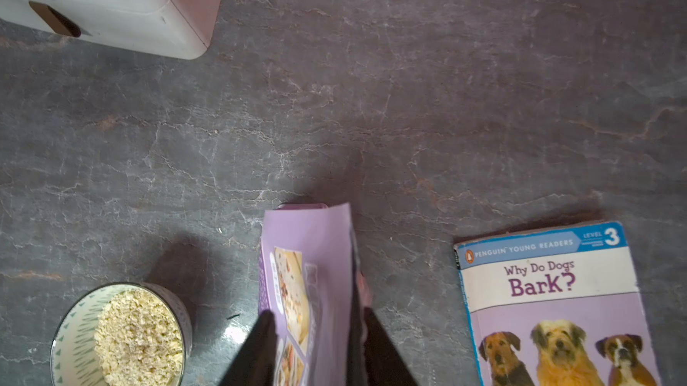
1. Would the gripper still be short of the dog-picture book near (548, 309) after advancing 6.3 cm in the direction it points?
Yes.
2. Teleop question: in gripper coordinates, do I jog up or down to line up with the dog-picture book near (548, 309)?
Down.
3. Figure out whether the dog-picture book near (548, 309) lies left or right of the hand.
Right.
